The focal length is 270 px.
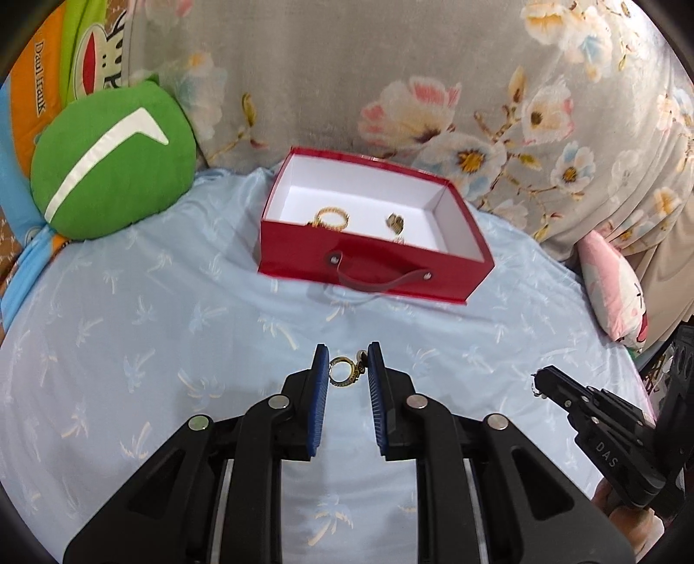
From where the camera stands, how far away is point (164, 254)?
1.069 feet

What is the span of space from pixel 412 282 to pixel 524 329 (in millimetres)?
249

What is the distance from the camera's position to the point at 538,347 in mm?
379

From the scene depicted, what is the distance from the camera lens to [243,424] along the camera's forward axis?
0.062 metres

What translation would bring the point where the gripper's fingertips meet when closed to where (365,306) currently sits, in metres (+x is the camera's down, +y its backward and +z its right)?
(-0.001, -0.224, 0.025)

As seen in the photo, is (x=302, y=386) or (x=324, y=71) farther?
(x=324, y=71)

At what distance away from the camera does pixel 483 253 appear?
0.376 m

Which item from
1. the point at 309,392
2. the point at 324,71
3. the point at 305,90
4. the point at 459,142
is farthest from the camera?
the point at 459,142

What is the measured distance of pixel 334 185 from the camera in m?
0.517

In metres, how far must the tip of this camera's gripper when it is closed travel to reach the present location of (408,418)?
0.061

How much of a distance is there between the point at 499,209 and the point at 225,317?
687 mm

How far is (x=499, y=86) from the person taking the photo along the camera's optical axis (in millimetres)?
354

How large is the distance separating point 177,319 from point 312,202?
1.063 feet

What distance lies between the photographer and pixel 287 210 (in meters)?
0.460

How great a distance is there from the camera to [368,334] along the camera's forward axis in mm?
323

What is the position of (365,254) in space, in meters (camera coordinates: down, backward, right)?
(-0.033, -0.332, 0.024)

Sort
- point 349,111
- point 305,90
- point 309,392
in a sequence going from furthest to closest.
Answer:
point 349,111 → point 305,90 → point 309,392

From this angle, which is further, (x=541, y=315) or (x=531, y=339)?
(x=541, y=315)

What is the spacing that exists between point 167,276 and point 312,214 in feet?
0.881

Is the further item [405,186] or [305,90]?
[405,186]

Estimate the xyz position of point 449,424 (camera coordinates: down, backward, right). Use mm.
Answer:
(39, -62, 28)

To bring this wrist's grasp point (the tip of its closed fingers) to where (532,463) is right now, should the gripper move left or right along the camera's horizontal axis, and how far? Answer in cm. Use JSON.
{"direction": "right", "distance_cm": 4.7}

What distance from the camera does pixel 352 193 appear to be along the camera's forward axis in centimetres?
53.2

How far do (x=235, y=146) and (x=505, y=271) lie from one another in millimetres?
641

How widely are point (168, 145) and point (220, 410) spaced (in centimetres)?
45.5

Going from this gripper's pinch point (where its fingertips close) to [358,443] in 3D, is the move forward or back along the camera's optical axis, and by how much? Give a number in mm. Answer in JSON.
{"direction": "forward", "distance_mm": 91}

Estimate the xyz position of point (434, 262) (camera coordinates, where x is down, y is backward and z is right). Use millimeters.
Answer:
(-26, -340, 116)
